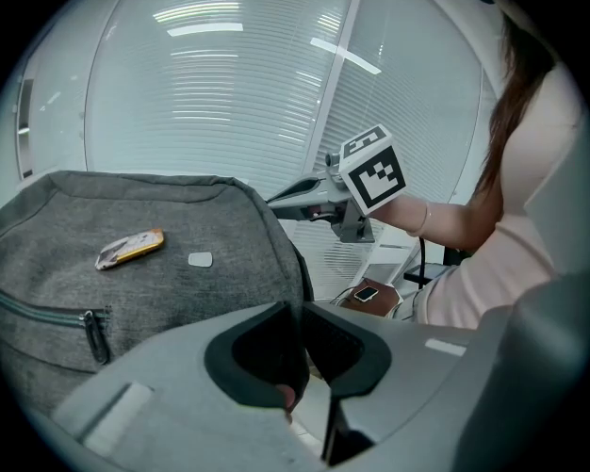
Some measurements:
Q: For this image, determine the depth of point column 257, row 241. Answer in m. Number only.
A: 0.142
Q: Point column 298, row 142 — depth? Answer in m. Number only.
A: 0.460
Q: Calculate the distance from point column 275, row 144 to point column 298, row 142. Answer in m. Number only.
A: 0.082
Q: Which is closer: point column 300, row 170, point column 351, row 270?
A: point column 300, row 170
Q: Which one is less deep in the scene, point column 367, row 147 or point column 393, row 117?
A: point column 367, row 147
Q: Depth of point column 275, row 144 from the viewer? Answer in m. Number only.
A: 0.451
